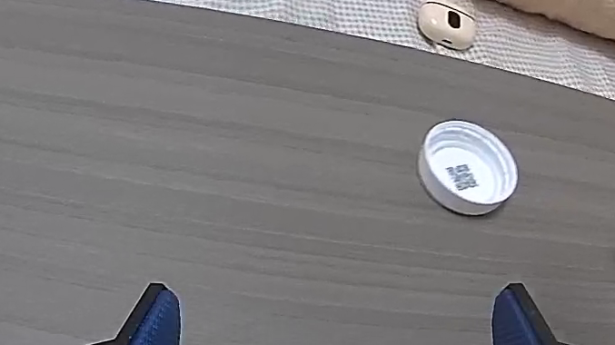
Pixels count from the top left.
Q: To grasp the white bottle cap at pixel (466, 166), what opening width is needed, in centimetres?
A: 4.0cm
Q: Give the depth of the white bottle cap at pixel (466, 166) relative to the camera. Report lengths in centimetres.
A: 22.6cm
